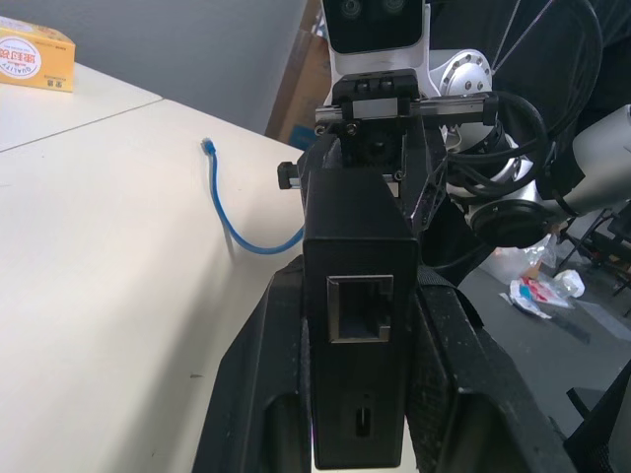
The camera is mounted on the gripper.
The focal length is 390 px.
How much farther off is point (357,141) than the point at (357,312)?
8.6 centimeters
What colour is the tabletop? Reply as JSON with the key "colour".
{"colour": "white"}
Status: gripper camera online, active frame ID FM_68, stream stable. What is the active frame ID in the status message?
The active frame ID is FM_68.
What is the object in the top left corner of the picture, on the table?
A small cardboard box
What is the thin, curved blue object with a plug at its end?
An Ethernet cable
